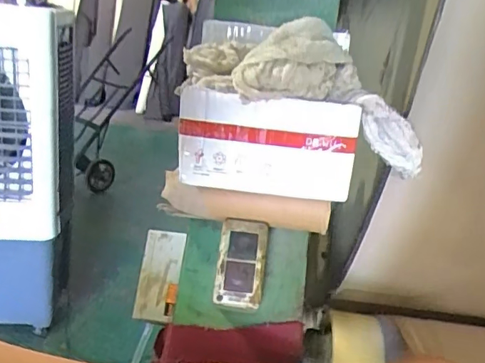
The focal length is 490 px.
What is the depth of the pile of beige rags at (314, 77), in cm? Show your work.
Edges: (183, 53), (422, 147)
Physical span ≈ 21.6 cm
Apparent span = sqrt((422 - 183)^2 + (147 - 53)^2) = 257 px
Distance = focal length * physical span / apparent span = 490 * 21.6 / 257 = 41.2 cm
